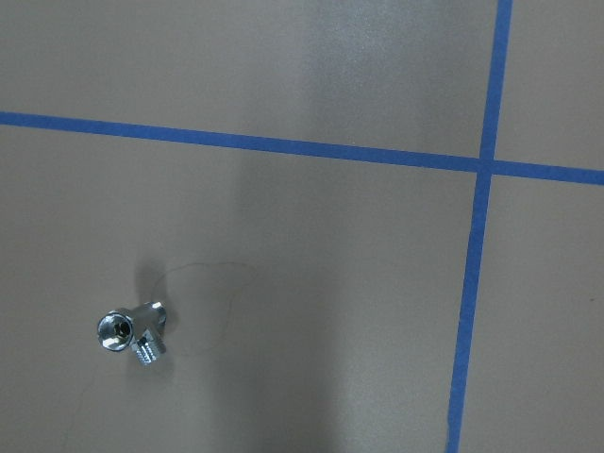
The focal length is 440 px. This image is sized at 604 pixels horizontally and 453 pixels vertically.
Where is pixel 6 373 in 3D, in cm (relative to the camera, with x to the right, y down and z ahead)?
(-23.3, 11.7, 34.0)

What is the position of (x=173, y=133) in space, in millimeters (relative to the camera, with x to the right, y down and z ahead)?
(-97, -69, 327)

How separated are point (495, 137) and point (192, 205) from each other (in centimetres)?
22.5

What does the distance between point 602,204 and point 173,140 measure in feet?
1.016

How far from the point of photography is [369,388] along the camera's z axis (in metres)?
0.315

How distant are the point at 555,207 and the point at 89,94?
352 millimetres

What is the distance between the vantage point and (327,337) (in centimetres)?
31.7

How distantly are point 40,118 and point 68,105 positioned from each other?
0.025 meters

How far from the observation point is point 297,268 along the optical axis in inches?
12.57

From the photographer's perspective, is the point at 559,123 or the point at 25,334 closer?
the point at 559,123

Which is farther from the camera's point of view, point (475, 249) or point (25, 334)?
point (25, 334)

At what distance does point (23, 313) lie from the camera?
13.33 inches

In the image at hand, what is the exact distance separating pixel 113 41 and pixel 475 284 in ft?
1.061

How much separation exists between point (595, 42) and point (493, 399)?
25.9 cm

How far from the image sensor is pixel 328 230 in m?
0.317

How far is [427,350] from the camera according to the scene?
1.020 feet

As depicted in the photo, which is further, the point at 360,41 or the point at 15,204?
the point at 15,204

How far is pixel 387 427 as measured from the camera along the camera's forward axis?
0.314 meters

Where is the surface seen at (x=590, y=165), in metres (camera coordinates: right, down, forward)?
(0.199, -0.041, 0.300)

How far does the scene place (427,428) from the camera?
0.311 meters

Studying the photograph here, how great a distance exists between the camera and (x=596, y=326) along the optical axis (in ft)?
0.985
